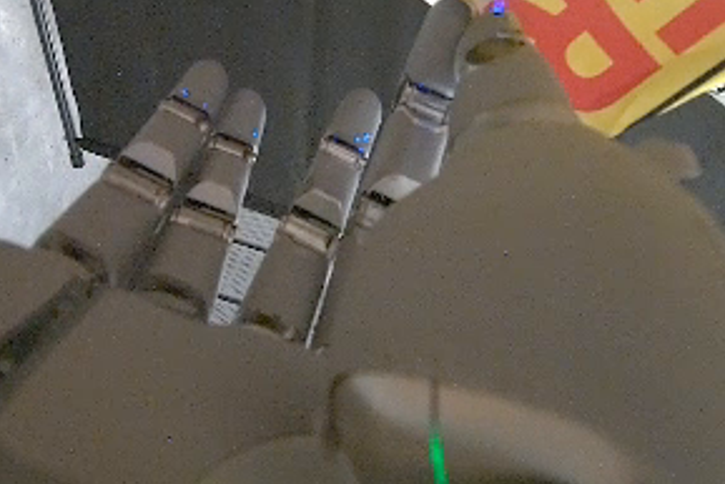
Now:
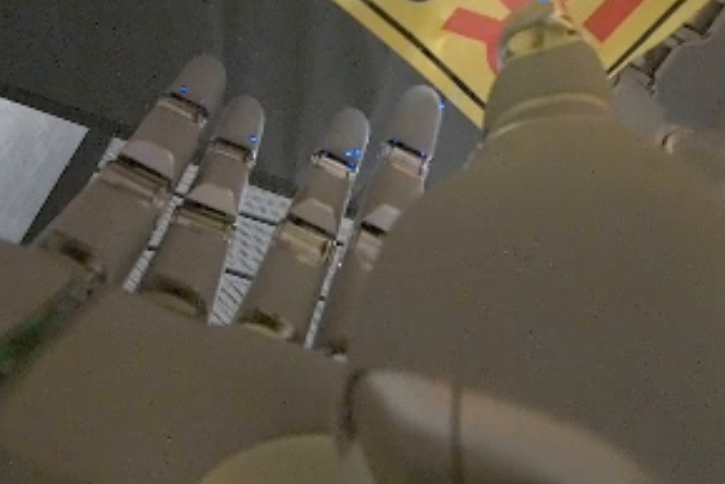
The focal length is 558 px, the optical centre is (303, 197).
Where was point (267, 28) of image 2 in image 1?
[351, 89]
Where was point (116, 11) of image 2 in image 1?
hidden
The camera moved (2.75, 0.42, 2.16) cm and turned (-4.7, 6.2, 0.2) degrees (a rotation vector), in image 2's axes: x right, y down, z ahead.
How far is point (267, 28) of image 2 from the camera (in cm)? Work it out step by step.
In image 1: (351, 89)
Lens distortion: small, but non-square pixels can throw off triangulation
Depth by eye ≈ 67.6 cm
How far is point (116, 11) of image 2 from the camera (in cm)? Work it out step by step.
In image 1: hidden, so can't triangulate
Depth by eye ≈ 71.4 cm
